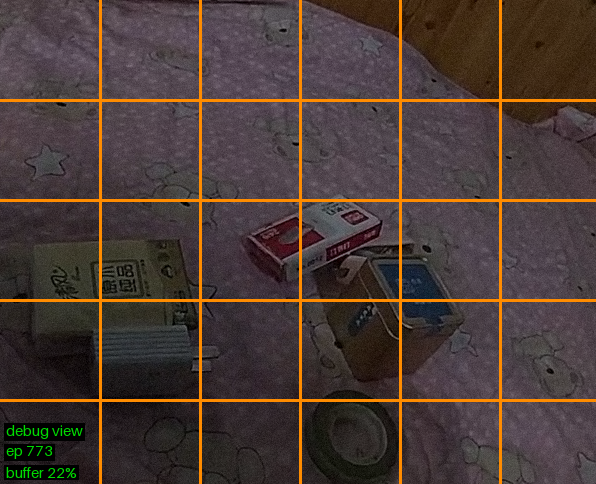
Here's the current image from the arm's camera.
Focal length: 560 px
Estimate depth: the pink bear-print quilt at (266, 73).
503 mm
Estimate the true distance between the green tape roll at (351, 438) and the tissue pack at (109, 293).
136 mm
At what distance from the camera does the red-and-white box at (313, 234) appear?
319 mm
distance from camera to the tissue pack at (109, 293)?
240 mm
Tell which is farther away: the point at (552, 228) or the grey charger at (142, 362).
the point at (552, 228)
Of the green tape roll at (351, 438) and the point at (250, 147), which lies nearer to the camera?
the green tape roll at (351, 438)
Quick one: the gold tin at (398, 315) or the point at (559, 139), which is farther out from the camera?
the point at (559, 139)
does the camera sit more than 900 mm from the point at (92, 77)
no
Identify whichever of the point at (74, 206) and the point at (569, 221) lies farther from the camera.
the point at (569, 221)
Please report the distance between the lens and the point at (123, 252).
259 mm
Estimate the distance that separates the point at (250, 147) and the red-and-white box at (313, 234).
119 mm
